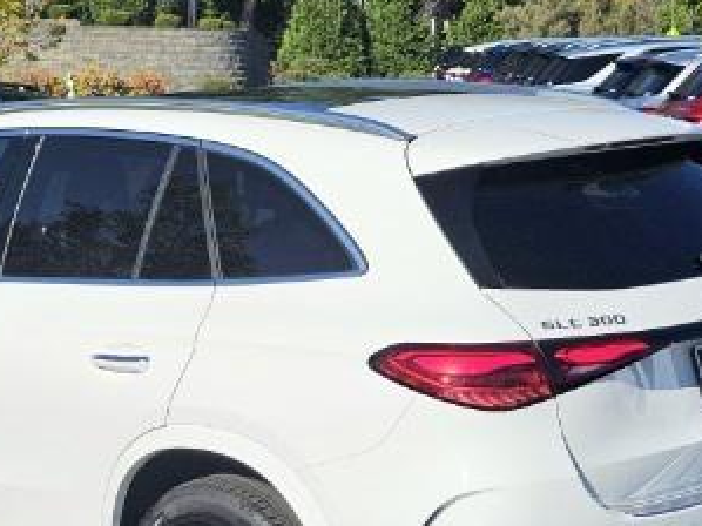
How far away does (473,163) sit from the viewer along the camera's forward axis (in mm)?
4442

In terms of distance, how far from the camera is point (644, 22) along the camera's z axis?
61.1 metres

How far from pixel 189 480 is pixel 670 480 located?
48.3 inches

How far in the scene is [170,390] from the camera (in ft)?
14.7

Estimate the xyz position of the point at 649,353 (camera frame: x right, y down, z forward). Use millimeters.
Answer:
(705, 216, 4240)

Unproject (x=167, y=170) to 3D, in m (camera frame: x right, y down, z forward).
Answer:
(-0.51, -0.26, 4.88)

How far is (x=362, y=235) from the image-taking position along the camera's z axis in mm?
4338

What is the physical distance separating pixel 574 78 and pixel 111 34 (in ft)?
76.7

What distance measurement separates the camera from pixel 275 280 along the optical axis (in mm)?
4439

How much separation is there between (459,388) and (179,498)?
87 centimetres

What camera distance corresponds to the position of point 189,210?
4.77 meters

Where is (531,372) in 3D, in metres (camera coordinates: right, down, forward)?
(0.41, 0.25, 4.07)

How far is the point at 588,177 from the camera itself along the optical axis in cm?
467

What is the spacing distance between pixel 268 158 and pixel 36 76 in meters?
34.5

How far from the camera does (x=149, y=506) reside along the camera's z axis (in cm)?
470

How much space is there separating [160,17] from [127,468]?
131ft

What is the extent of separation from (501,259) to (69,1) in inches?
1668

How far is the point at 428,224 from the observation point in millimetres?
4296
